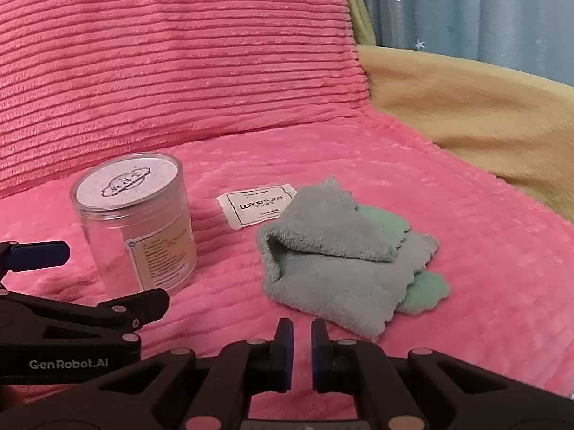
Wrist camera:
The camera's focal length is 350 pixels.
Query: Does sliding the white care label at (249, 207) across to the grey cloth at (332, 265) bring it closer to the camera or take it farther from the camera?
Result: closer
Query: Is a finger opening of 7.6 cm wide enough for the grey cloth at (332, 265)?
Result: no
